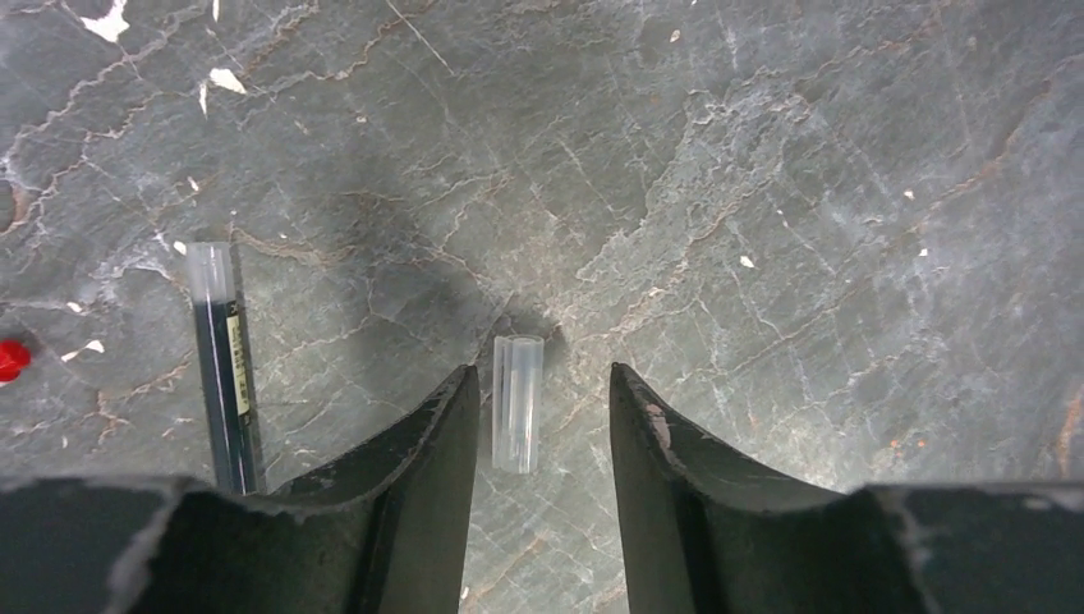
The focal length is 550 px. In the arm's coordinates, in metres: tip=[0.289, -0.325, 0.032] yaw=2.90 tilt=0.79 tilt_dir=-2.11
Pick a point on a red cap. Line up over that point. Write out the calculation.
Red cap: at (13, 351)
Where the gripper would land: (525, 362)
Offset right in the picture: about -0.122 m
Offset up in the picture: about 0.012 m
Picture right, in the arm's axes = (cos(yaw), sin(yaw)) = (cos(2.90), sin(2.90)) = (-0.971, 0.239)
Picture up, in the arm's axes = (-sin(yaw), cos(yaw)) = (-0.239, -0.971)
Move = offset right * picture right + offset up * picture up = -0.122 * (-0.971, 0.239) + 0.012 * (-0.239, -0.971) = (0.116, -0.041) m
Target = tip + move = (0.289, -0.325) + (0.116, -0.041) = (0.405, -0.366) m
Distance to move = sqrt(0.116^2 + (-0.041)^2) = 0.123 m
Lined up before the move (within 0.02 m)? 0.123 >= 0.02, so no
